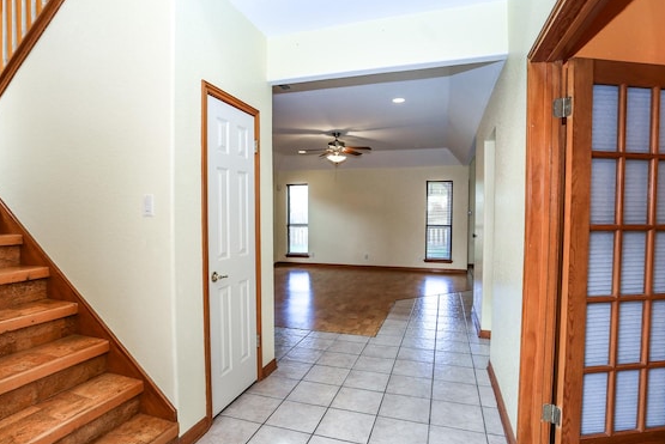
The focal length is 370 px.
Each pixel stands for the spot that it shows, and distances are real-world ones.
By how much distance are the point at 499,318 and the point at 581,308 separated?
2.93 ft

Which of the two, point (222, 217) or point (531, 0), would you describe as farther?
point (222, 217)

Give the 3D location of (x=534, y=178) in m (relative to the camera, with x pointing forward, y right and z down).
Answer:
(1.81, 0.96, -0.20)

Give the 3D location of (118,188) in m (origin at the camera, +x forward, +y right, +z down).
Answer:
(2.06, -1.21, -0.19)

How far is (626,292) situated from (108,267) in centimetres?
273

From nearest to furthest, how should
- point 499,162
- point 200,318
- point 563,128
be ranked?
point 563,128 → point 200,318 → point 499,162

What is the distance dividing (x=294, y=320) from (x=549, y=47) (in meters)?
3.79

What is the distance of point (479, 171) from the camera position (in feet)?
14.3

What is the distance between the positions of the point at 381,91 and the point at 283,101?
109 centimetres

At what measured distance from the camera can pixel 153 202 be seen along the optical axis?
6.42 feet

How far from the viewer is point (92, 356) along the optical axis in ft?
6.66

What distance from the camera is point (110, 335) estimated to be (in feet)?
6.94

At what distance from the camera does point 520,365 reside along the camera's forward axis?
1.91 m

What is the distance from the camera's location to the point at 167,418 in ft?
6.44

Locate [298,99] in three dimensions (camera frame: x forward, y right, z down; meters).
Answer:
(4.18, -0.38, -1.36)

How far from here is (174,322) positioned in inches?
76.4

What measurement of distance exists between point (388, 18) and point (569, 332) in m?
2.24

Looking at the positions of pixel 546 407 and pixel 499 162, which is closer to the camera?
pixel 546 407

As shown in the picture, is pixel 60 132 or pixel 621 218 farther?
pixel 60 132

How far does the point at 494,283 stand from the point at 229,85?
7.79 feet

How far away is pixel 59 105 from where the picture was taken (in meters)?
2.25

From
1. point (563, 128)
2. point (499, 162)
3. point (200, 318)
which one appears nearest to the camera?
point (563, 128)

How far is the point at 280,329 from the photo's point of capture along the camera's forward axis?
418cm
